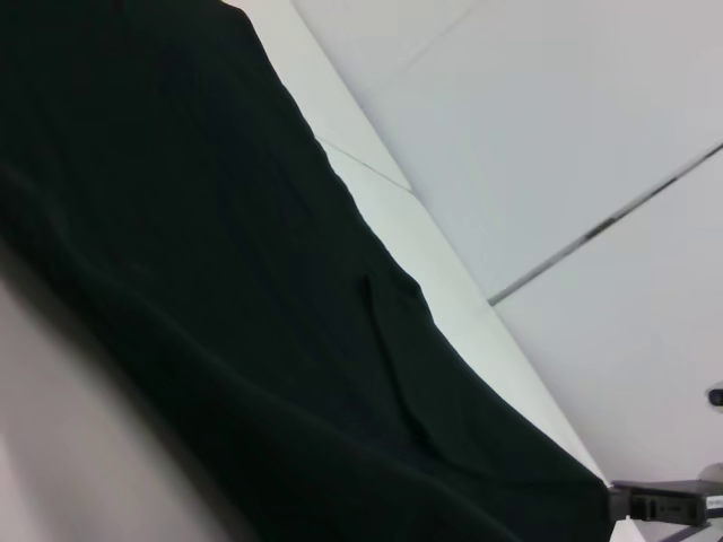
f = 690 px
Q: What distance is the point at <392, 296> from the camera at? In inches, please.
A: 22.7 inches
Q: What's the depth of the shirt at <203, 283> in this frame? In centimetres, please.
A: 37.5 centimetres
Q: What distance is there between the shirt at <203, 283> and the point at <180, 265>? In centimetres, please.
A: 1.6 centimetres
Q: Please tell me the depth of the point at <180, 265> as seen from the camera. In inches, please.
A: 14.5 inches
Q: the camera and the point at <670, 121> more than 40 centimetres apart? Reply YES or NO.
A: YES
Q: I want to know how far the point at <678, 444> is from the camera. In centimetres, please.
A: 86.1 centimetres
